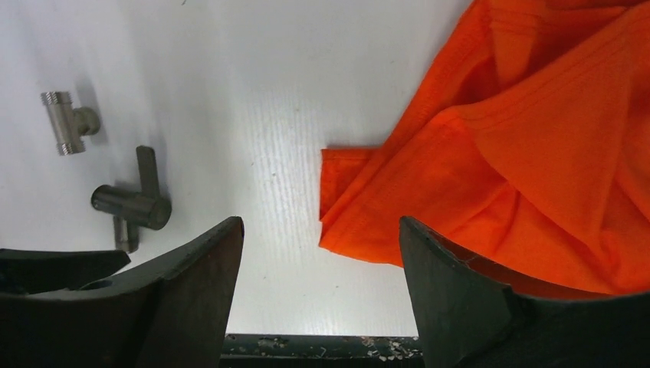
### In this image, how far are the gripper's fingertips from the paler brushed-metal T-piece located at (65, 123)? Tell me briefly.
Right now, the paler brushed-metal T-piece located at (65, 123) is 10.1in from the gripper tips.

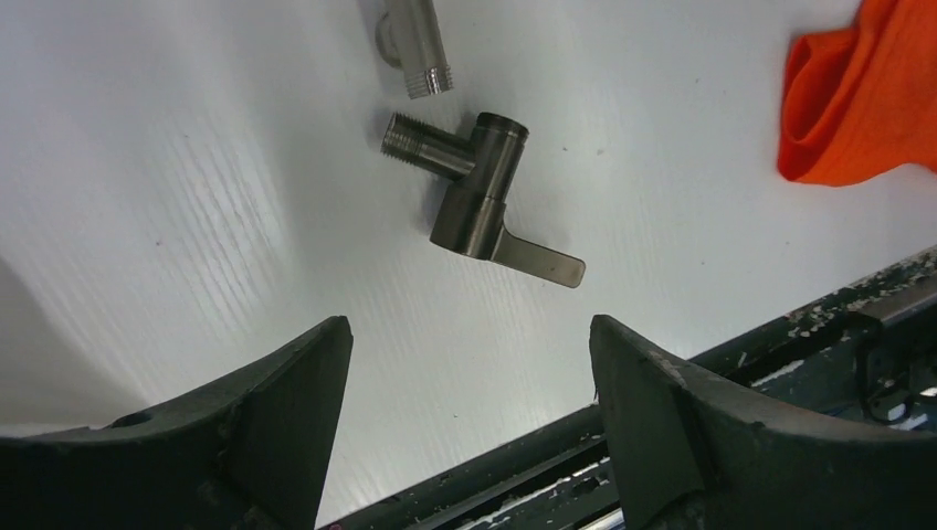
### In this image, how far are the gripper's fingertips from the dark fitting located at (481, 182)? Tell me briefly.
Right now, the dark fitting located at (481, 182) is 3.4in from the gripper tips.

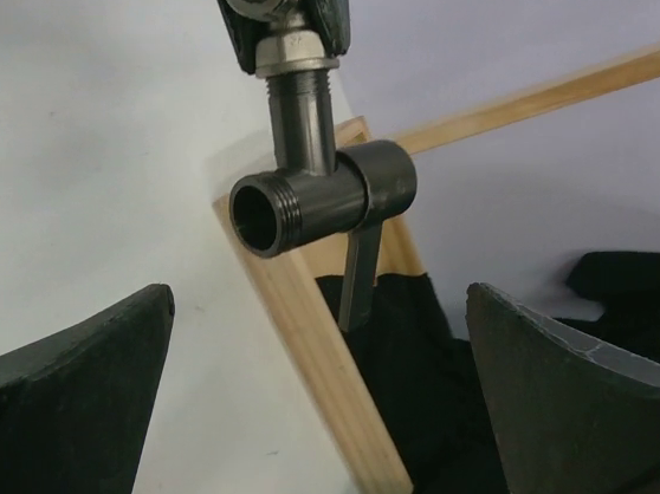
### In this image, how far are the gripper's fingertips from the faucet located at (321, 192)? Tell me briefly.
Right now, the faucet located at (321, 192) is 1.2in from the gripper tips.

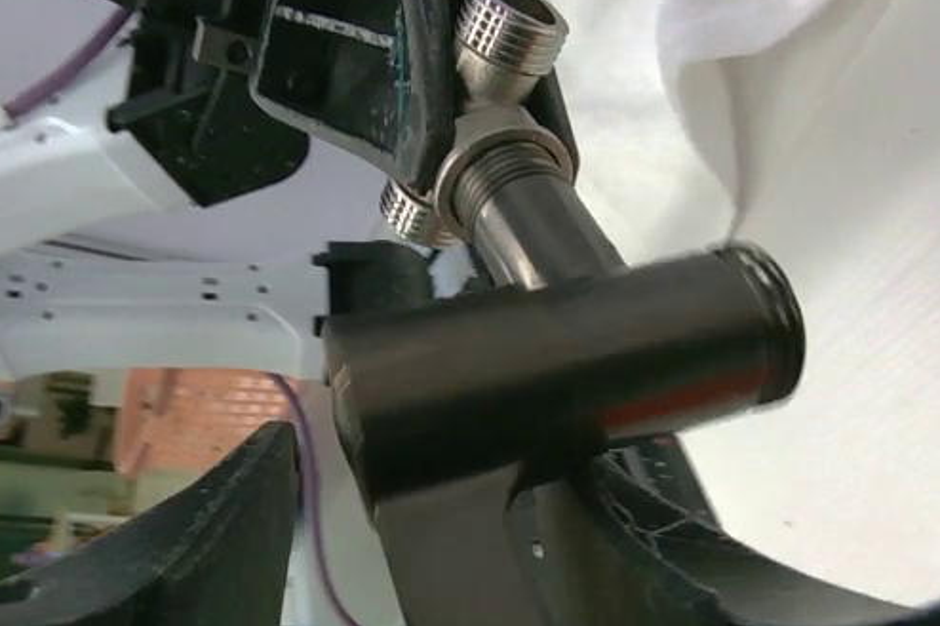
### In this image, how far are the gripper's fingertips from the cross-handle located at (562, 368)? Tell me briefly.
Right now, the cross-handle located at (562, 368) is 2.0in from the gripper tips.

